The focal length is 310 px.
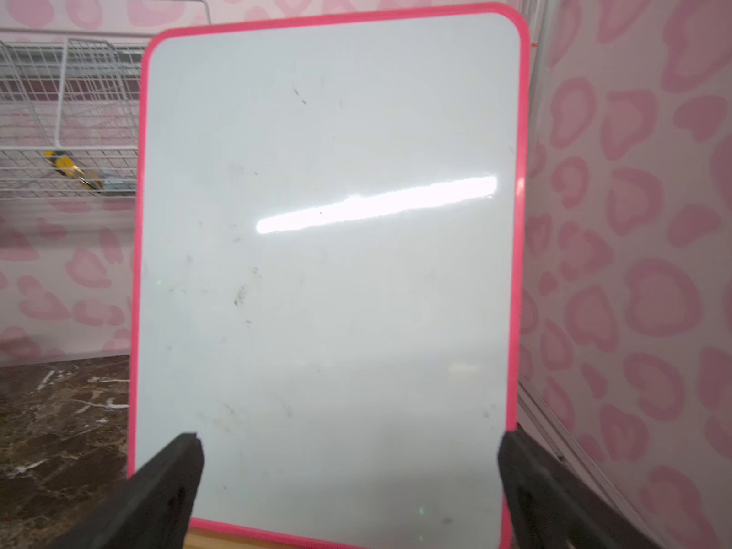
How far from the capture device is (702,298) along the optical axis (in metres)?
0.28

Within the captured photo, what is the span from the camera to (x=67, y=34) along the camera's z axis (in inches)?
14.09

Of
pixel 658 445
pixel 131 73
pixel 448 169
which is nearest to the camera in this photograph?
pixel 448 169

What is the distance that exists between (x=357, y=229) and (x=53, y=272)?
20.60 inches

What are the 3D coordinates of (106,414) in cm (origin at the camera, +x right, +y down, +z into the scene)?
(-32.8, 16.5, 36.5)

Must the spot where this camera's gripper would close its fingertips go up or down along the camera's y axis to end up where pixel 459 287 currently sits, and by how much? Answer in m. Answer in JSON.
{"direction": "up", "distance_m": 0.043}

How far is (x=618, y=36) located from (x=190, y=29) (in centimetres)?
41.1

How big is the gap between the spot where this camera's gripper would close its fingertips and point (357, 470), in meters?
0.14

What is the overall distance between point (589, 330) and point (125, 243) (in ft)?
2.11

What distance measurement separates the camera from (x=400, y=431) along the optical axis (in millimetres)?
209

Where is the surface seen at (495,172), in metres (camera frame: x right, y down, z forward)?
(0.082, -0.061, 0.205)

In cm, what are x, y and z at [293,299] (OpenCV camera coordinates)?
(-5.2, 1.7, 21.6)

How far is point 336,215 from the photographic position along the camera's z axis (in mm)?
213

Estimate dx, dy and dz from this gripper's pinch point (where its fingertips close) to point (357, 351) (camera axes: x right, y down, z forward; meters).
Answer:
(0.000, -0.001, 0.117)

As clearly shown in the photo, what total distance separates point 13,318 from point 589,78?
860 mm

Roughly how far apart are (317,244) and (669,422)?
1.205ft

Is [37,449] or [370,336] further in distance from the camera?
[37,449]

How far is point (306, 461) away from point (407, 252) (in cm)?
15.3

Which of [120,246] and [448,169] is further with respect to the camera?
[120,246]

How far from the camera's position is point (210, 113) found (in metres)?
0.22

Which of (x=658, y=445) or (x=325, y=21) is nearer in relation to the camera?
(x=325, y=21)

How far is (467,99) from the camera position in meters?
0.21

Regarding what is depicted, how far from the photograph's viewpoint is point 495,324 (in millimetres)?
204

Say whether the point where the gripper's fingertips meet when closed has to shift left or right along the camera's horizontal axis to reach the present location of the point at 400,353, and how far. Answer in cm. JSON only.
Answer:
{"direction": "right", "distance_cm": 2.9}

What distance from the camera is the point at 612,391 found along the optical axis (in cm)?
36.5

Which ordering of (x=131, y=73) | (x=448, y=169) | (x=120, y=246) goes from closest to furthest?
(x=448, y=169) < (x=131, y=73) < (x=120, y=246)

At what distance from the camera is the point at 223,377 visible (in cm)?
22.0
